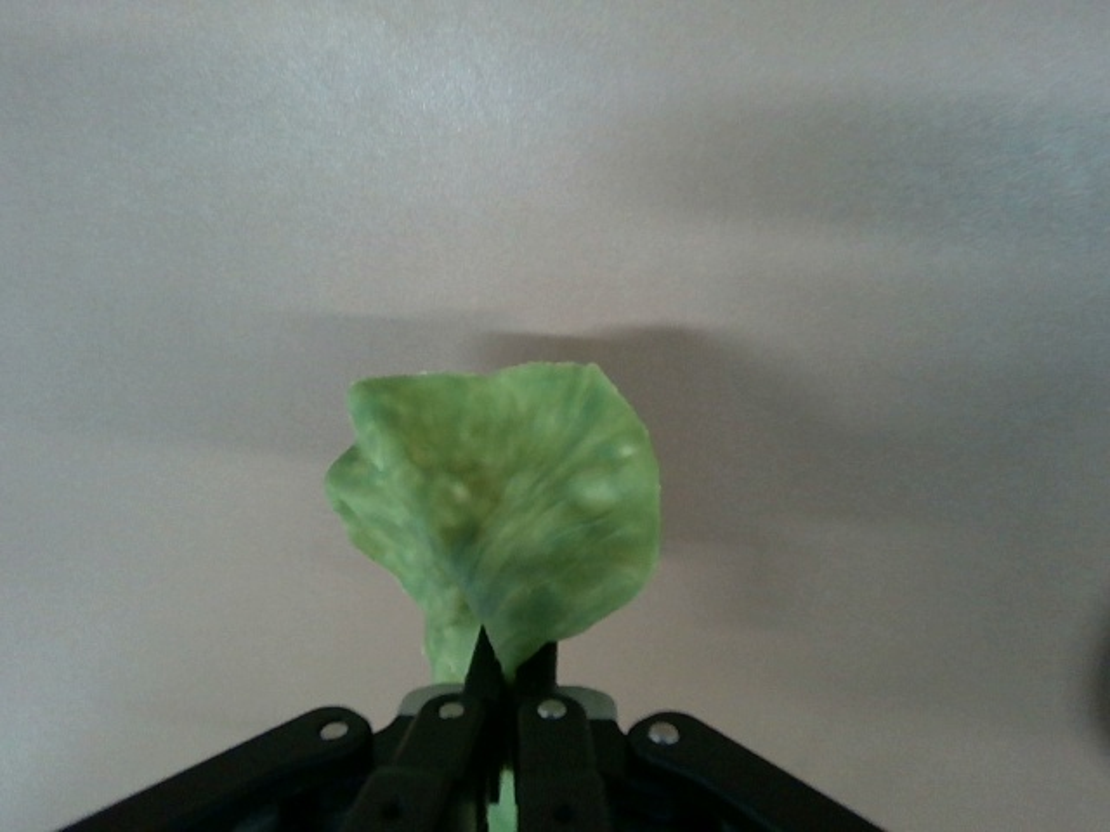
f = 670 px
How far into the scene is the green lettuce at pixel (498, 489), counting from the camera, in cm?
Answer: 15.3 cm
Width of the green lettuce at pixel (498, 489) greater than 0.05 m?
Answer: Yes
